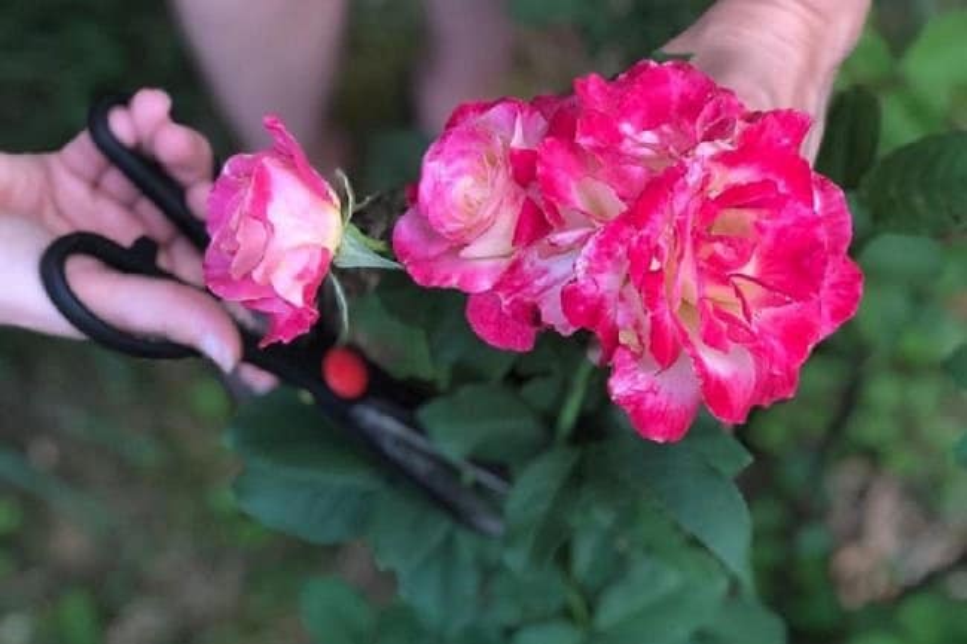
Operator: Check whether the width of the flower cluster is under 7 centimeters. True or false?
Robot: False
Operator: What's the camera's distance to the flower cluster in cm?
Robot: 66.4 centimeters
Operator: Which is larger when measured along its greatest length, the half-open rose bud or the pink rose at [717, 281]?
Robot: The pink rose
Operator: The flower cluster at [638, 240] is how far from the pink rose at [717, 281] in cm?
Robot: 3.2 centimeters
